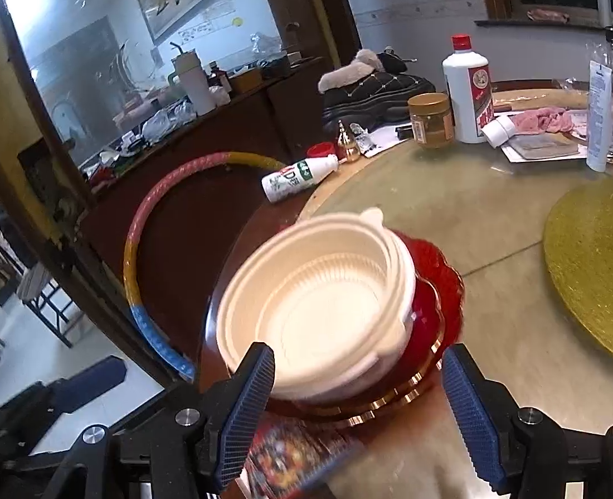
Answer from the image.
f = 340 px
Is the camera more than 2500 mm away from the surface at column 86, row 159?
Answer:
no
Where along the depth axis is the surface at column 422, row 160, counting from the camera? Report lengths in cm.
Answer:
Maybe 56 cm.
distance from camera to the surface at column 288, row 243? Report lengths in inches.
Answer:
It's 12 in away.
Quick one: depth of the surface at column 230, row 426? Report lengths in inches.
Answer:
About 3 in.
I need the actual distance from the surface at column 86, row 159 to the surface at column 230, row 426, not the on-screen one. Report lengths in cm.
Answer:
Roughly 132 cm.
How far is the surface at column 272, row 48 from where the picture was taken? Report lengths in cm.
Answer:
Maybe 134 cm.
